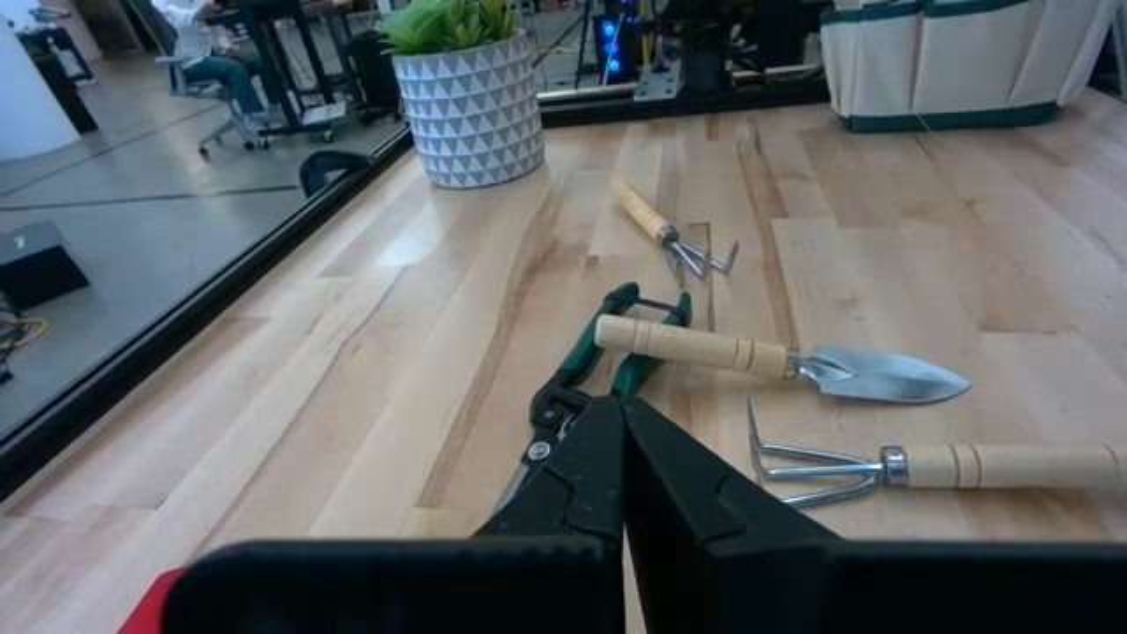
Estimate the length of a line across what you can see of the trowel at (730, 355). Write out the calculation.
Actual size: about 17.4 cm
Endpoints: (595, 337), (967, 389)
Size in pixels = sqrt((967 - 595)^2 + (389 - 337)^2) = 376 px
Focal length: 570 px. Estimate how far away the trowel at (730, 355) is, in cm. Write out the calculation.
Depth = focal length * actual size / size in pixels = 570 * 17.4 / 376 = 26.4 cm
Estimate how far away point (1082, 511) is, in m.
0.206
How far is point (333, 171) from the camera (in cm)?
62.9
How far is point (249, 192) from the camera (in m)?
3.496
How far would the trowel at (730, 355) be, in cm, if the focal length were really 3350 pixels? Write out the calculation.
Depth = focal length * actual size / size in pixels = 3350 * 17.4 / 376 = 155.0 cm
